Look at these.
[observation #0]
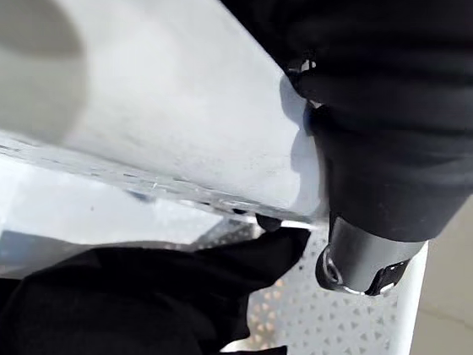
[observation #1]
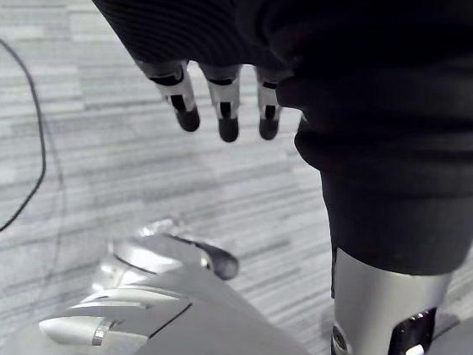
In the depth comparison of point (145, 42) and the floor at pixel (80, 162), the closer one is point (145, 42).
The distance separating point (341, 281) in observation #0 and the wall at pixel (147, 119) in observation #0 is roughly 8.9cm.
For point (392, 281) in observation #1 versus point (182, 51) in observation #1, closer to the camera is point (392, 281) in observation #1.
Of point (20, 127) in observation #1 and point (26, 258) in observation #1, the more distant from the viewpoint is point (20, 127) in observation #1.
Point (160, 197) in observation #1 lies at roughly 59.4cm from the camera.
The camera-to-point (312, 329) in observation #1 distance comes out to 56.6cm.
